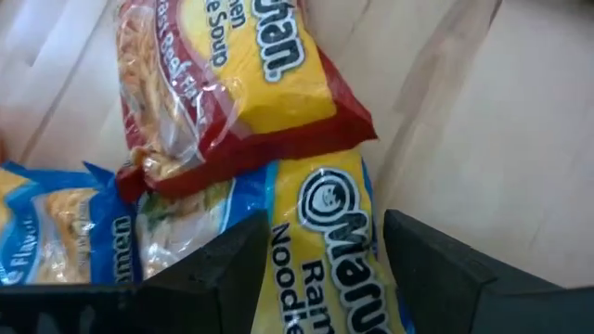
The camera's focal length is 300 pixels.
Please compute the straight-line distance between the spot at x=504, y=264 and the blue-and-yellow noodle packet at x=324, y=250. ~0.050 metres
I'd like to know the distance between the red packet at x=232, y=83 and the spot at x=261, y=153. My estimate is 0.027 metres.
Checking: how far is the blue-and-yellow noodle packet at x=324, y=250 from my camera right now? Approximately 0.098 metres.
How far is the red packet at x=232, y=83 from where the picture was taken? 0.108 metres or so.
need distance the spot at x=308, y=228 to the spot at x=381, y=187 That's roughly 0.045 metres.
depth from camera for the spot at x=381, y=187 That's 0.131 metres.
